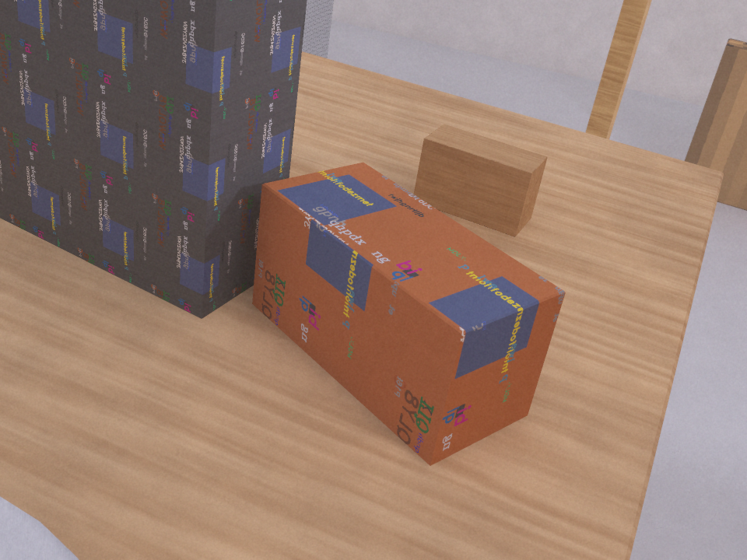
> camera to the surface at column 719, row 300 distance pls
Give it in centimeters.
191.1 cm
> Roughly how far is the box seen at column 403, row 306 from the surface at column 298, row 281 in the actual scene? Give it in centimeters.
7.3 cm
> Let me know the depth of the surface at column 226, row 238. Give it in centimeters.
41.5 cm
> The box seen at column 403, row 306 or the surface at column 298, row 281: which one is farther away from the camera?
The surface at column 298, row 281
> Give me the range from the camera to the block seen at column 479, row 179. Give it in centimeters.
53.9 cm
